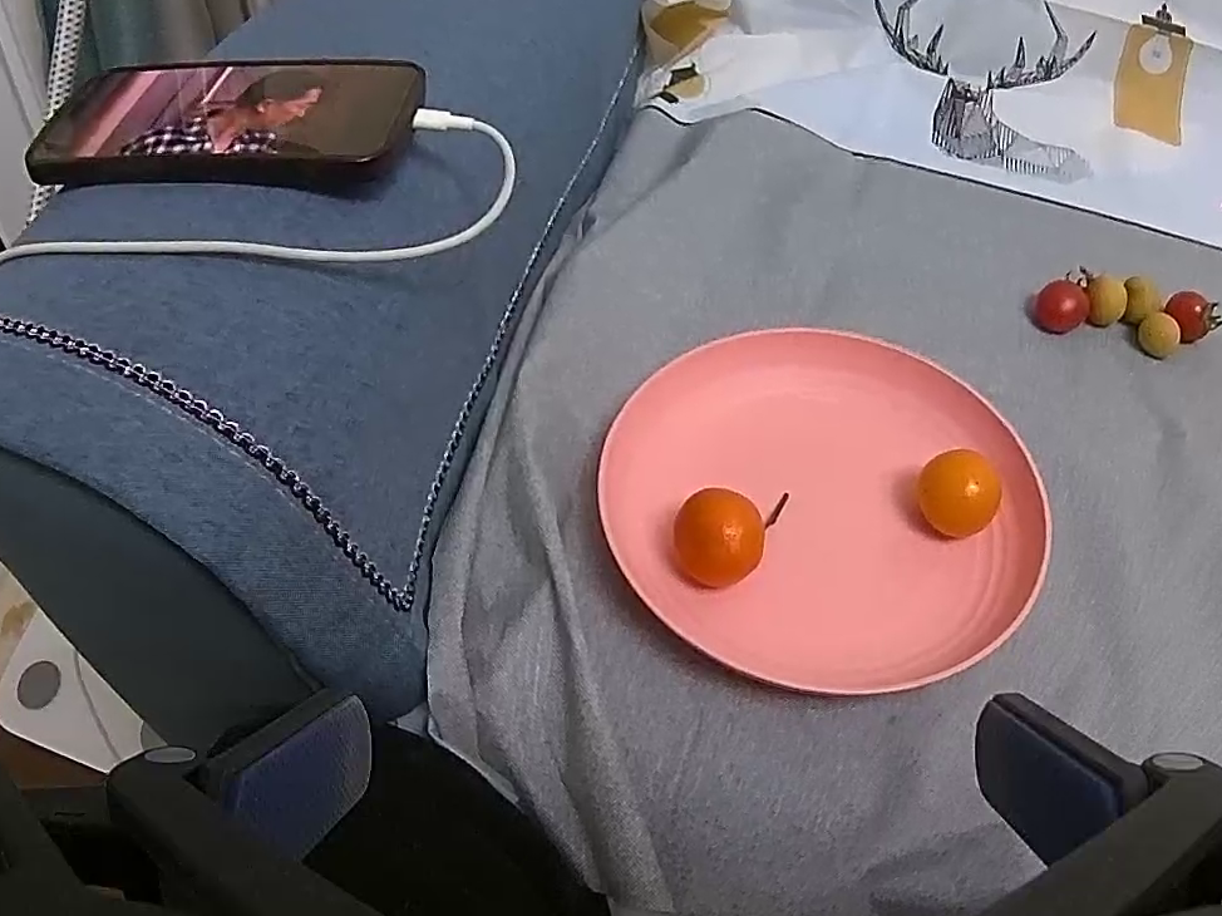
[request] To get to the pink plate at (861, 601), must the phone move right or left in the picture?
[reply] right
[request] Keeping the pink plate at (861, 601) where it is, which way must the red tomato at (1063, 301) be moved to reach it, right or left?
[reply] left
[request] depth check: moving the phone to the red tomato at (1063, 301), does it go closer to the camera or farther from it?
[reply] farther
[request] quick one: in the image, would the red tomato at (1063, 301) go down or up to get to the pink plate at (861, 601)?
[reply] down
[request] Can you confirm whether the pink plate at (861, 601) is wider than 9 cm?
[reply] Yes
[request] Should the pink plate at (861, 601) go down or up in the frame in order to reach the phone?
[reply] up
